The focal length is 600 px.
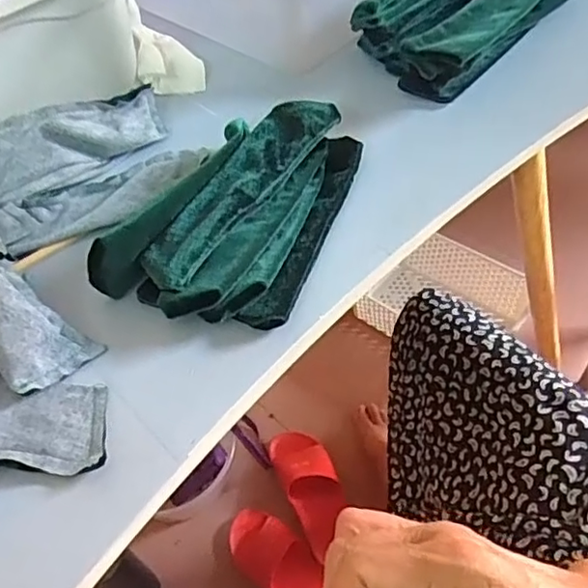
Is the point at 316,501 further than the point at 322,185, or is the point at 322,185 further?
the point at 316,501

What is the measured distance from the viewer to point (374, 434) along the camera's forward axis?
1.009 m

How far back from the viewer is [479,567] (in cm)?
23.1

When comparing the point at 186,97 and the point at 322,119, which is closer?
the point at 322,119

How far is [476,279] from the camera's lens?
1136 millimetres

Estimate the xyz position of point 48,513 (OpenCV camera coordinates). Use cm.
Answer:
(-11.7, 10.4, 28.1)

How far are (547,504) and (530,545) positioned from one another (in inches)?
1.40

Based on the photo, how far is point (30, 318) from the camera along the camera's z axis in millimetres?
327

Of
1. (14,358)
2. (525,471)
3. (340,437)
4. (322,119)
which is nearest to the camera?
(14,358)

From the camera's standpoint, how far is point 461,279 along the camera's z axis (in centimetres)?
115.0

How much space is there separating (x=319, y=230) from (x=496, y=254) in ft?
3.083

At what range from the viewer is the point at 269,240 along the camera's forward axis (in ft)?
1.210

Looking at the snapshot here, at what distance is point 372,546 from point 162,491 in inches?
4.05

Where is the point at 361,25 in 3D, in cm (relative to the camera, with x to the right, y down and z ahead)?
(5.5, -21.9, 49.2)

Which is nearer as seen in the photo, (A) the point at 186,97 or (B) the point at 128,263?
(B) the point at 128,263

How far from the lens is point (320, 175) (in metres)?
0.416

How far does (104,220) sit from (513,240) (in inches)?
38.33

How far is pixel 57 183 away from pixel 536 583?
1.225 feet

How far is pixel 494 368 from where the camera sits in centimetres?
55.2

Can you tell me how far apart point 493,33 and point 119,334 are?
35.5 centimetres

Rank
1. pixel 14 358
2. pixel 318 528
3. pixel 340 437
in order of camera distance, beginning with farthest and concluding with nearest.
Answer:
pixel 340 437 → pixel 318 528 → pixel 14 358

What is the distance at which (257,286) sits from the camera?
0.338 metres

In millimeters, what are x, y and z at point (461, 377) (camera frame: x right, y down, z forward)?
(158, 79, 573)
